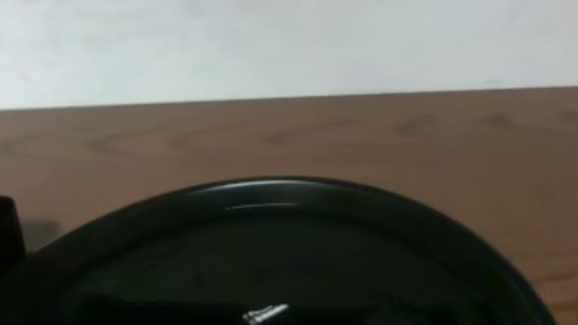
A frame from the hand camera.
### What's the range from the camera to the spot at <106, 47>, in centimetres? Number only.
62.6

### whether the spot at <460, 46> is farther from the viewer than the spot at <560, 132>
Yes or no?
yes

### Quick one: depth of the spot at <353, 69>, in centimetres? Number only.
58.7

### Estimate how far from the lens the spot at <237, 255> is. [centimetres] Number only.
37.9

